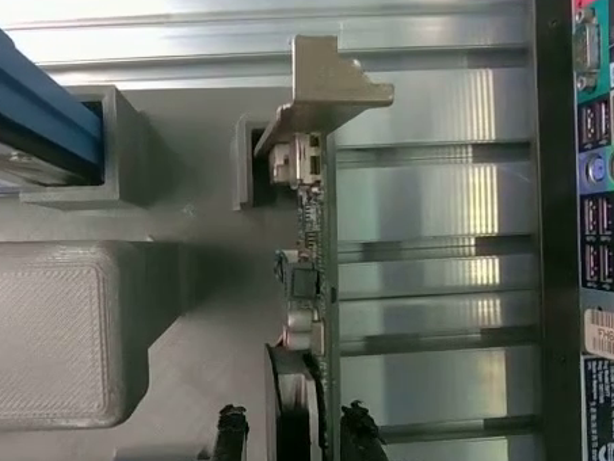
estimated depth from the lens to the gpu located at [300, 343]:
15cm
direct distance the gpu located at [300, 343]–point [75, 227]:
11cm
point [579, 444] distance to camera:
22cm
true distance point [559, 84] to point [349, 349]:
13cm
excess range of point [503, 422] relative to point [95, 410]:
16cm
